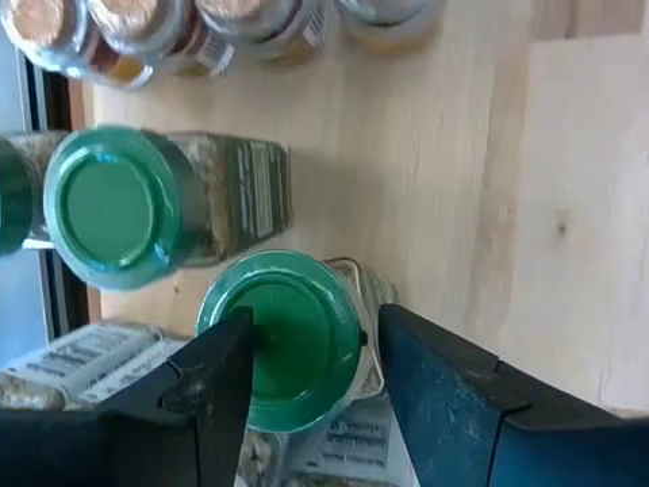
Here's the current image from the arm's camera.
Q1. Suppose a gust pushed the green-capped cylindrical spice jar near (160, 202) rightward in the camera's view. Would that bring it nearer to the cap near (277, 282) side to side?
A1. yes

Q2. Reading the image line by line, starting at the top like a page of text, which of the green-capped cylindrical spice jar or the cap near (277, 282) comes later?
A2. the cap

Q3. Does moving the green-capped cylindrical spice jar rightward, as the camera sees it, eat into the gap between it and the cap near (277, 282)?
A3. yes

